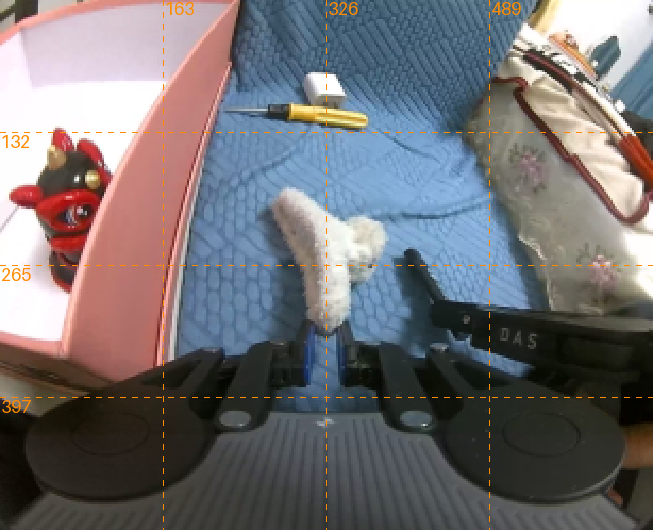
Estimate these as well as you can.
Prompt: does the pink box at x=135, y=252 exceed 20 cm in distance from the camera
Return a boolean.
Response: false

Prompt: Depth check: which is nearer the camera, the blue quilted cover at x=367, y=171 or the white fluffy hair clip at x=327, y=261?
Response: The white fluffy hair clip is closer.

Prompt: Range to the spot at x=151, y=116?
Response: That's 9 cm.

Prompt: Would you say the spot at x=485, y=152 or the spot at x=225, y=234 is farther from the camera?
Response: The spot at x=485, y=152 is more distant.

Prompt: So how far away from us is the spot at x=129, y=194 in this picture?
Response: Somewhere near 9 cm.

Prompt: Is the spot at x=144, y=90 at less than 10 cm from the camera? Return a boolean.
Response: false

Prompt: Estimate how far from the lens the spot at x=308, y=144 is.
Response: Looks like 29 cm.

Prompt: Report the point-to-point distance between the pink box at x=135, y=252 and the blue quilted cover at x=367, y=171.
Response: Estimated: 24 cm.

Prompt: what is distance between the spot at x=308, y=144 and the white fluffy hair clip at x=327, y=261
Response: Approximately 17 cm.

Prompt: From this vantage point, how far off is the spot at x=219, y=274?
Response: Around 20 cm.

